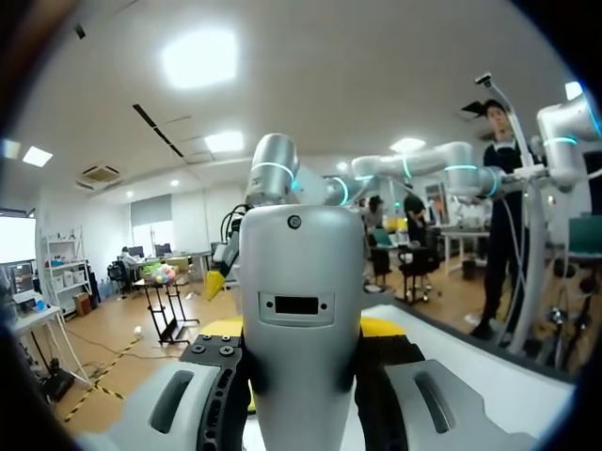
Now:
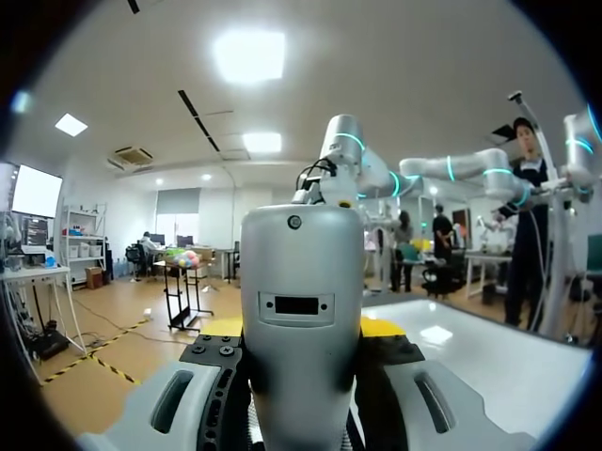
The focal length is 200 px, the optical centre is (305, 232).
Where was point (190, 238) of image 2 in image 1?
[167, 245]
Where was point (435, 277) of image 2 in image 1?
[410, 256]
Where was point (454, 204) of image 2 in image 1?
[427, 179]
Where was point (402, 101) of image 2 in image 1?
[362, 86]
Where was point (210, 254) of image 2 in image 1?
[186, 262]
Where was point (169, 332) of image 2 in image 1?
[161, 347]
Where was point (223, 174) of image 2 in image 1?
[190, 177]
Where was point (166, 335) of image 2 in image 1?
[158, 352]
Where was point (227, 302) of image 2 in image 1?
[212, 307]
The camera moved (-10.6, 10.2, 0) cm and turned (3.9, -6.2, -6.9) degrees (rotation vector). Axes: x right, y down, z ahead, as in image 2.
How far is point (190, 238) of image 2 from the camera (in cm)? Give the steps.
In image 1: (167, 245)
Lens distortion: too large to triangulate
Depth by eye: about 449.8 cm
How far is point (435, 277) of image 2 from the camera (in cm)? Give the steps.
In image 1: (410, 256)
Lens distortion: too large to triangulate
Depth by eye: about 197.9 cm
